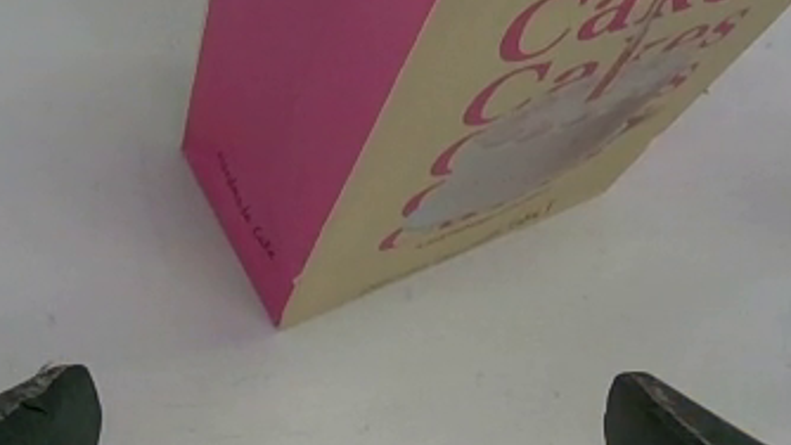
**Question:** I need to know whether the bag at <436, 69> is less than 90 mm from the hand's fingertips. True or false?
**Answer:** False.

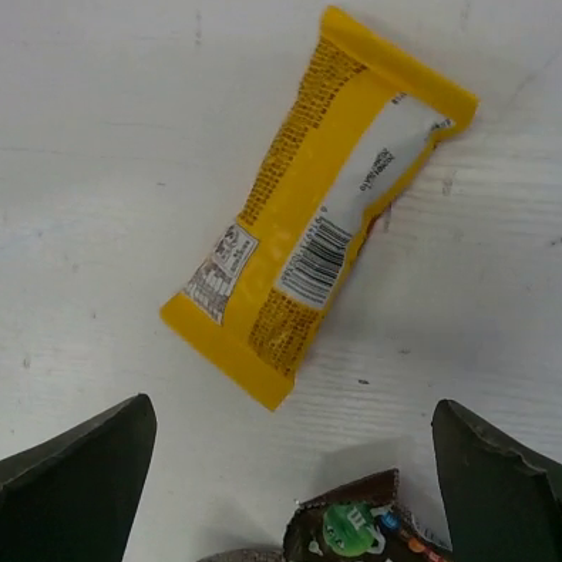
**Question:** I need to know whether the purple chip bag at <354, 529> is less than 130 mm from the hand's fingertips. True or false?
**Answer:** True.

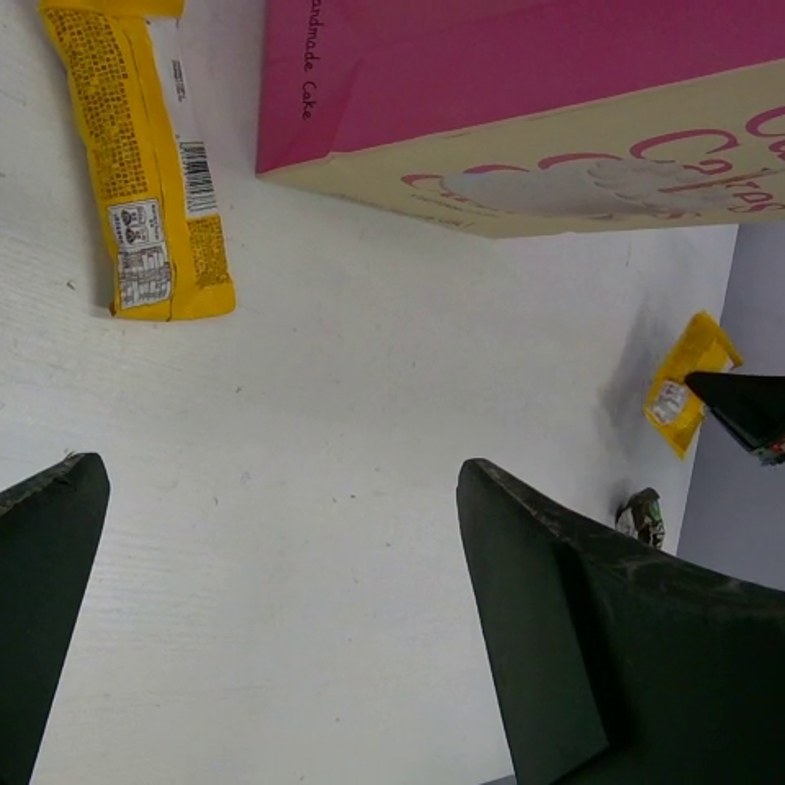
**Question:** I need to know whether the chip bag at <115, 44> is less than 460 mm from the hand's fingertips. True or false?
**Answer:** True.

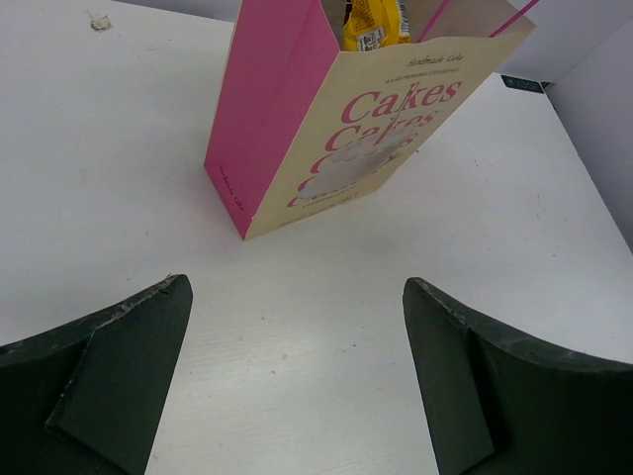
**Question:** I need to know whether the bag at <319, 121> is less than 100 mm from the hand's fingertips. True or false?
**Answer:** False.

